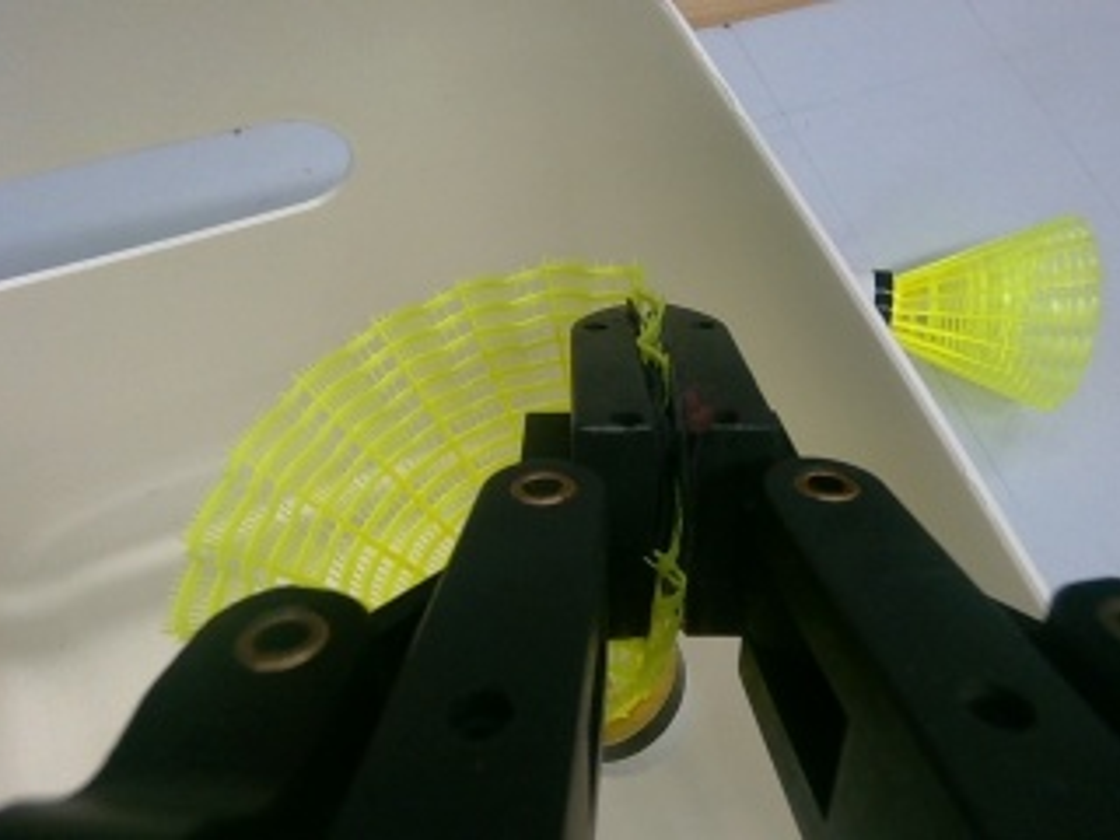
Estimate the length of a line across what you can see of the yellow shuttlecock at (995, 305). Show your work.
Physical span ~ 5.4 cm
Edges: (977, 247), (1026, 401)
Apparent span = sqrt((1026 - 977)**2 + (401 - 247)**2) = 162 px
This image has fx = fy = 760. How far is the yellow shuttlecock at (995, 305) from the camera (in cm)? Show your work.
Distance = focal length * physical span / apparent span = 760 * 5.4 / 162 = 25.3 cm
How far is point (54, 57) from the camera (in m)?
0.111
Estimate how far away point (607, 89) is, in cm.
13.0
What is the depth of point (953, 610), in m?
0.061
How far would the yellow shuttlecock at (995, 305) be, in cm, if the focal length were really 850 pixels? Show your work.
Distance = focal length * physical span / apparent span = 850 * 5.4 / 162 = 28.3 cm
